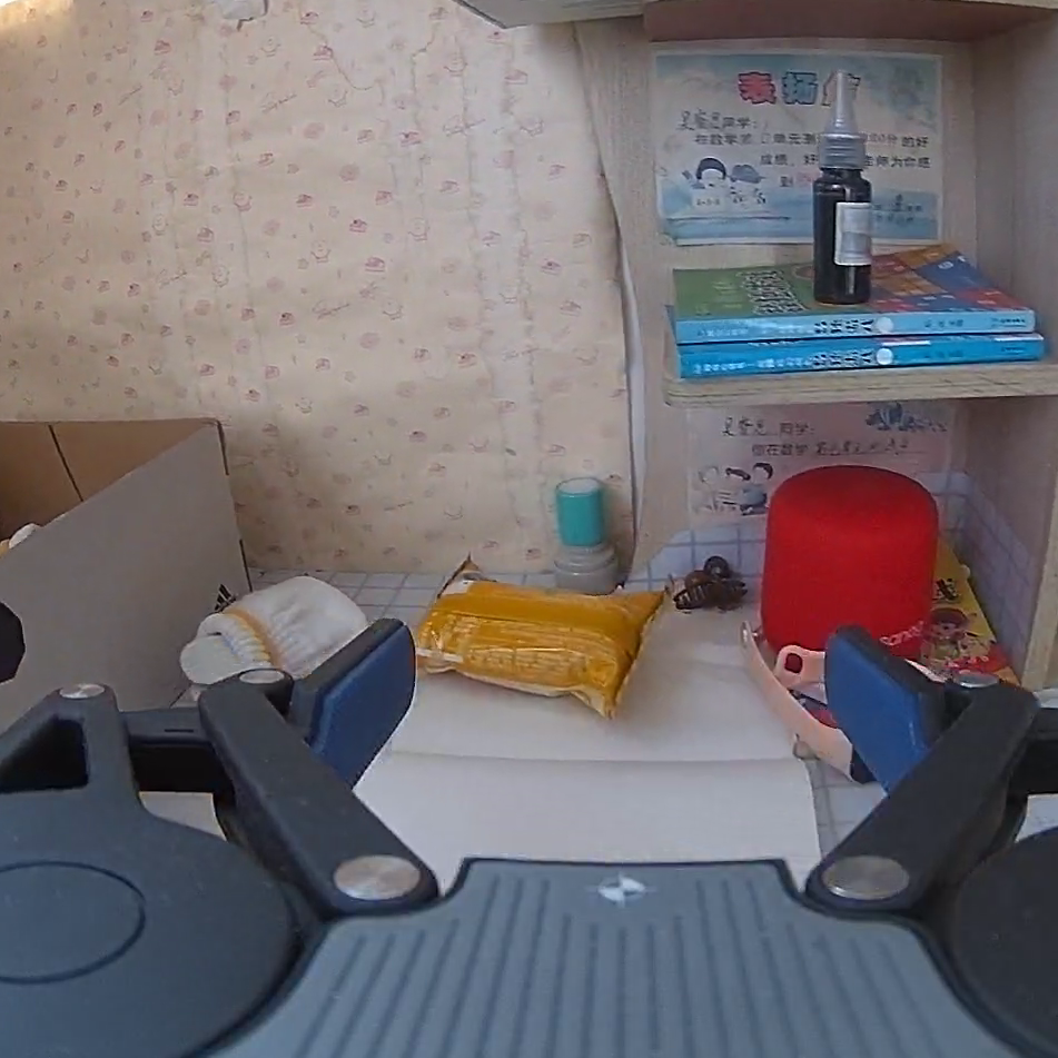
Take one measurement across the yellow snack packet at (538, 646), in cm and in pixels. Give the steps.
Physical size ≈ 4.9 cm
Opposite edges: (536, 695), (542, 588)
Size in pixels = √((542 - 536)² + (695 - 588)²) = 107 px
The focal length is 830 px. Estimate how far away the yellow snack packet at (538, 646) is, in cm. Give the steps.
Depth = focal length · physical size / size in pixels = 830 · 4.9 / 107 = 38.0 cm
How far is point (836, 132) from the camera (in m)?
0.305
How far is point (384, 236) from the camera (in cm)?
42.9
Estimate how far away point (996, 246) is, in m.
0.361
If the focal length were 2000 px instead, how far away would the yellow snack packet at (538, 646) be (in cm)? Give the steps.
Depth = focal length · physical size / size in pixels = 2000 · 4.9 / 107 = 91.6 cm
